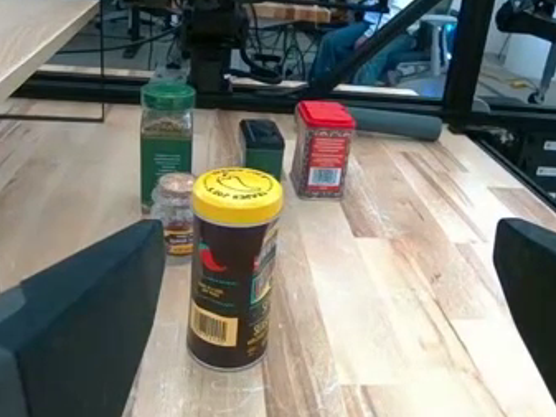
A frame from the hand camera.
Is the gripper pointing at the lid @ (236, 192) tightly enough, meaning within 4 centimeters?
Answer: no
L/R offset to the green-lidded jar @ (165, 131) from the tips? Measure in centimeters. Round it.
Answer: left by 11 centimeters
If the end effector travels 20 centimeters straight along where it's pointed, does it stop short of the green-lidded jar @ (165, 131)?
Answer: yes
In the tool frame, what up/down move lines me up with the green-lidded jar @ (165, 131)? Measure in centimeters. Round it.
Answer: down by 8 centimeters
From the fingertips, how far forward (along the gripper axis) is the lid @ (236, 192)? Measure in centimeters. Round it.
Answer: ~16 centimeters
